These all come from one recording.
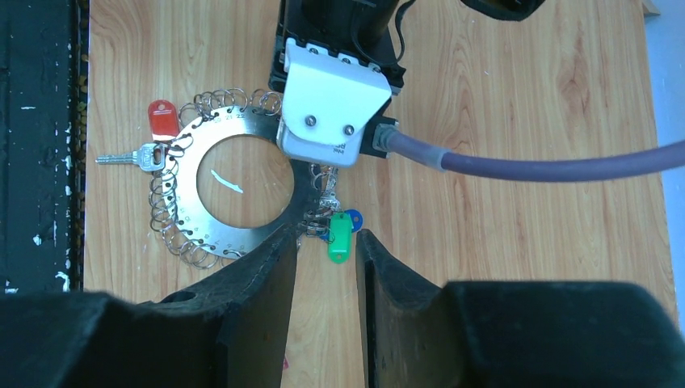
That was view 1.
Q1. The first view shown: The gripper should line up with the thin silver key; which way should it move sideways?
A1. left

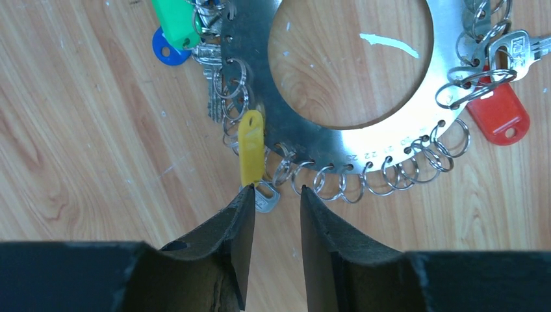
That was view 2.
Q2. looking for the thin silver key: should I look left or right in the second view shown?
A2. right

